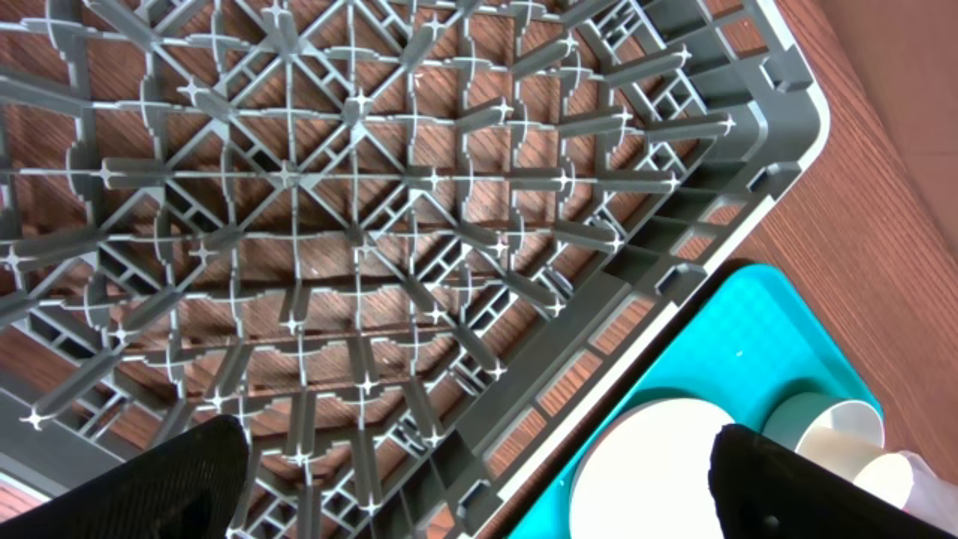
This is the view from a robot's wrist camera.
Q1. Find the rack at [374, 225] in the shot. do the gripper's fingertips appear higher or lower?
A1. lower

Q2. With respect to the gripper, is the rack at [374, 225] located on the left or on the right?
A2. left

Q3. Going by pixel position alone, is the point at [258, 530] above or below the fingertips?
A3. below

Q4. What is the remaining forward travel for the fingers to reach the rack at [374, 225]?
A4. ~24.1 cm

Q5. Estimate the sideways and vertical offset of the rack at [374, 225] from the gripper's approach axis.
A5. 7.2 cm to the left, 4.6 cm down

